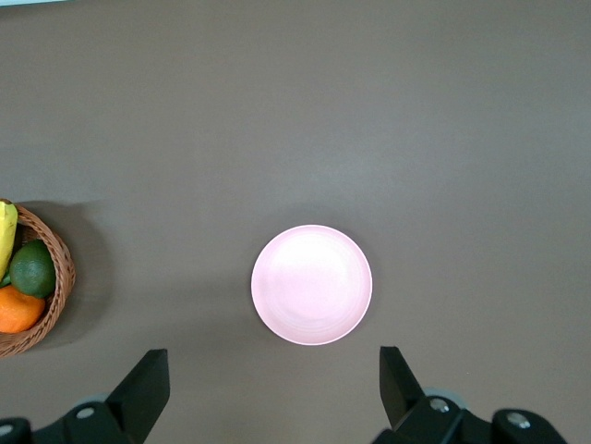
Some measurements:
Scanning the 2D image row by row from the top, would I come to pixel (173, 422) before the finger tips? no
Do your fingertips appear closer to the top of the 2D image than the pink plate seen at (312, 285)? no
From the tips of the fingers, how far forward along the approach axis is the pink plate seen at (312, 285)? 425 mm
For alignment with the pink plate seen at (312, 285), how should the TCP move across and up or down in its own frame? right by 39 mm and down by 93 mm
